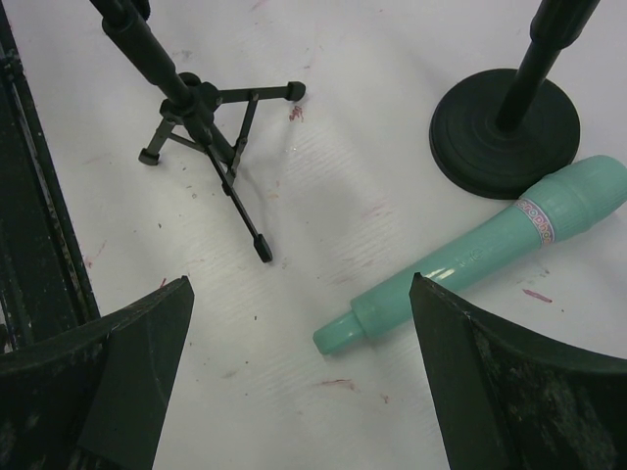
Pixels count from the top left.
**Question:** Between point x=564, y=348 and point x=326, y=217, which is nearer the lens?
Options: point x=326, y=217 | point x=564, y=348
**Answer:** point x=564, y=348

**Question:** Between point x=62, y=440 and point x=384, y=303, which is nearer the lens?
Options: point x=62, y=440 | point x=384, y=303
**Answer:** point x=62, y=440

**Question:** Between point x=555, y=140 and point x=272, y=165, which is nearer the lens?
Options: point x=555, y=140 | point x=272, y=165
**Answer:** point x=555, y=140

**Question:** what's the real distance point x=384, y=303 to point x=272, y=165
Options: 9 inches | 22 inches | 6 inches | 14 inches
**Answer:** 6 inches

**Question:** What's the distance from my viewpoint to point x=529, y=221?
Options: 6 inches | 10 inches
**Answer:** 10 inches

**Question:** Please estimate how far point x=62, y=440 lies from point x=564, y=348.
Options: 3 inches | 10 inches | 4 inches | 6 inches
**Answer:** 4 inches

